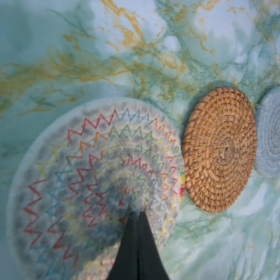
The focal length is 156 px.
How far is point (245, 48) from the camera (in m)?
0.159
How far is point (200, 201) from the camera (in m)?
0.130
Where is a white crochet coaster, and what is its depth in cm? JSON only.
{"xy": [94, 170], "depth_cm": 8.5}
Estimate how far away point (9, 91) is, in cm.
6.9
